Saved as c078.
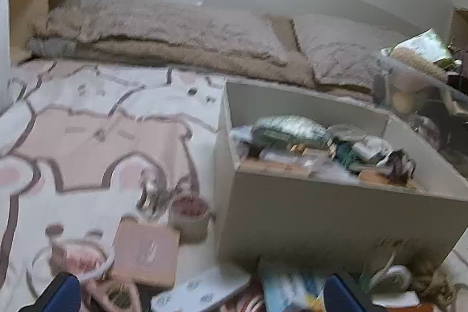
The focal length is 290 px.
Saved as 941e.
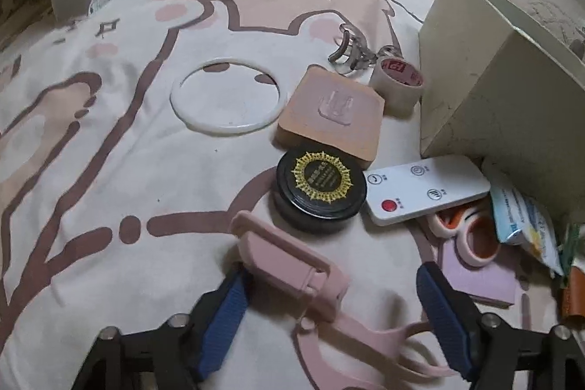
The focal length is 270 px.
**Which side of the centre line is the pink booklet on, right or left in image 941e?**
Right.

